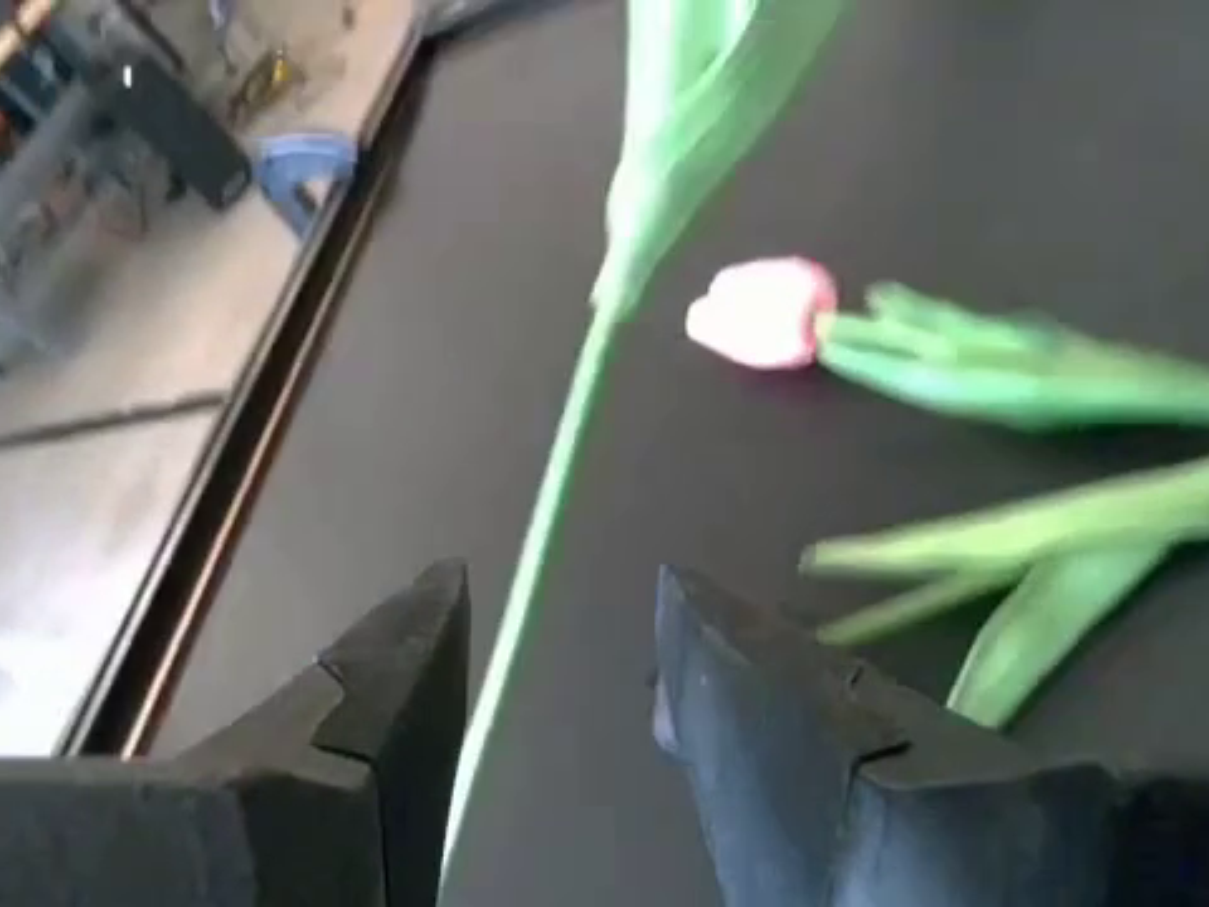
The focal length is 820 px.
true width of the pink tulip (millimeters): 46
